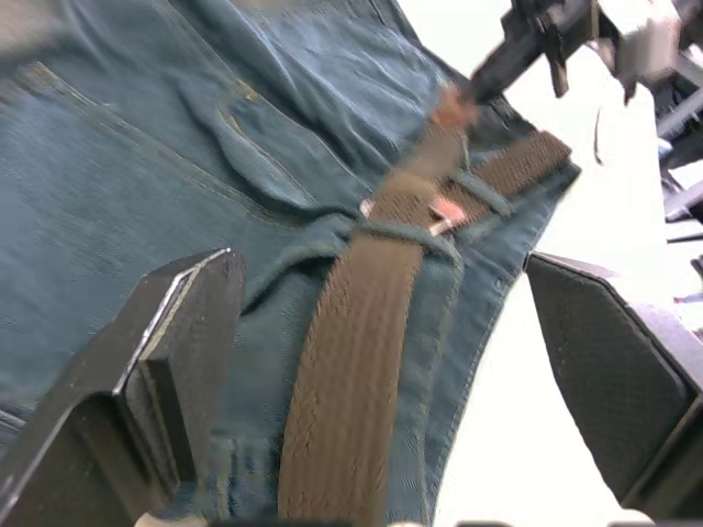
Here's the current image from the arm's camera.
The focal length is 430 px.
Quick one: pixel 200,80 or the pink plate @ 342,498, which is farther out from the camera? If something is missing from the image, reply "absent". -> absent
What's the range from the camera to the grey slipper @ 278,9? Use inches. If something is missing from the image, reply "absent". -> absent
Estimate depth: pixel 337,133. Use inches. -> 11.0
Locate the belt and estimate the distance from the camera (inches). If something is missing from the image, reply "absent". -> 353,374, 6.3 in
Pixel 459,467 nearer to the lens than pixel 477,335? Write 1 for yes and 0 for no. -> 1
